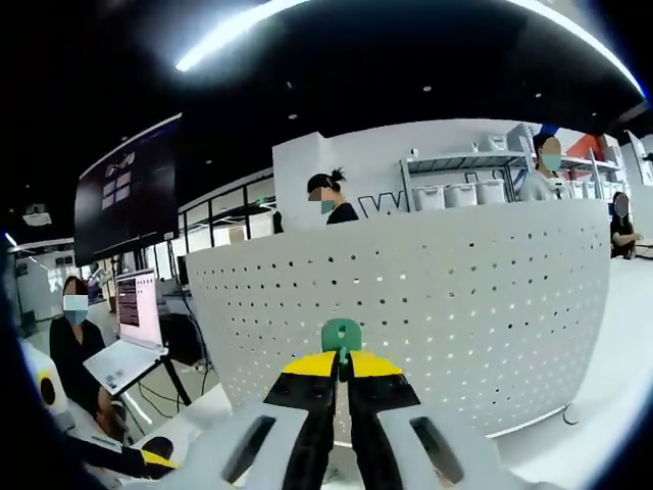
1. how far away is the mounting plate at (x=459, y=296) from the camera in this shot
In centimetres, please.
Estimated at 20.1 cm.
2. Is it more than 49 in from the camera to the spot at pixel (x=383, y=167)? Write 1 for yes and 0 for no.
1
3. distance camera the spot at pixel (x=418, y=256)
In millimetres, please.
It's 211 mm away.
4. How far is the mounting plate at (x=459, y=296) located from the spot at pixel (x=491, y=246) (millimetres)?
They're about 63 mm apart.
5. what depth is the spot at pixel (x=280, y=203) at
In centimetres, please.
The camera is 284.3 cm from the spot at pixel (x=280, y=203).
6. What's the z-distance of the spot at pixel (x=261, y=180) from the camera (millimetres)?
Estimated at 3661 mm.
